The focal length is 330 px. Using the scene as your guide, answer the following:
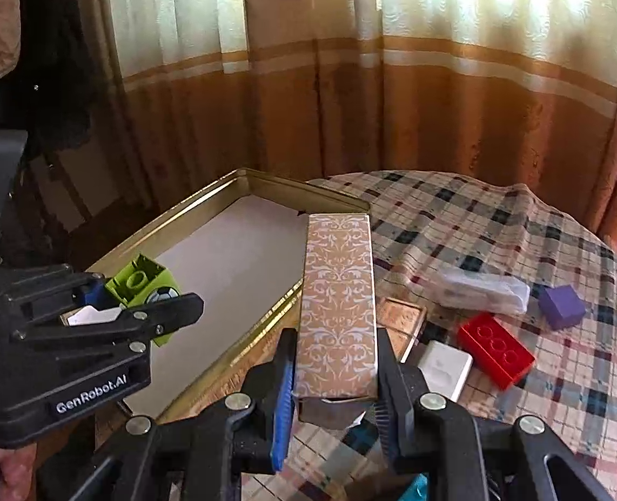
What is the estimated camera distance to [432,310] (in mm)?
283

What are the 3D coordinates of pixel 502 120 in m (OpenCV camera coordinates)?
(0.398, -0.273, 0.564)

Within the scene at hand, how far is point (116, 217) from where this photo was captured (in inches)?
64.41

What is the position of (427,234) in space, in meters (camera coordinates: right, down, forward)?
(0.137, -0.019, 0.368)

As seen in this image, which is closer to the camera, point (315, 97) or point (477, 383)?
point (477, 383)

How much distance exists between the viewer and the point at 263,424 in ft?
0.242

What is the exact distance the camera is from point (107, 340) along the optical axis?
0.123m

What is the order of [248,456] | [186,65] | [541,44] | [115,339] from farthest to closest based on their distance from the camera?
[186,65], [541,44], [115,339], [248,456]

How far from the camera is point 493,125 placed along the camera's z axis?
1.930 feet

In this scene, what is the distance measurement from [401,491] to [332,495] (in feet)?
0.150

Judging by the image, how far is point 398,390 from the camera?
80 mm

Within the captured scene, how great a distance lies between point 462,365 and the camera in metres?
0.214

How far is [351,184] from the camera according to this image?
0.457 metres

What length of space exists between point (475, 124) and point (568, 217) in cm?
33.4

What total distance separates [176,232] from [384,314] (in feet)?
0.826

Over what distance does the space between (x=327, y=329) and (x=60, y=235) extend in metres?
1.617

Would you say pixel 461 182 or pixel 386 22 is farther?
pixel 386 22

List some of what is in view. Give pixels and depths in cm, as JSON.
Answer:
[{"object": "patterned box", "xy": [339, 302], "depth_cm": 10.9}]
